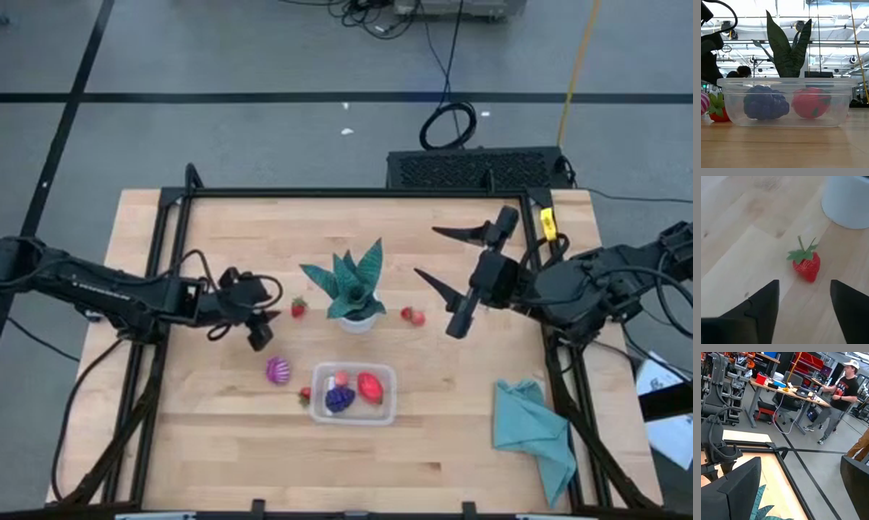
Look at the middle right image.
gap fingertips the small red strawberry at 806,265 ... 5.6 cm.
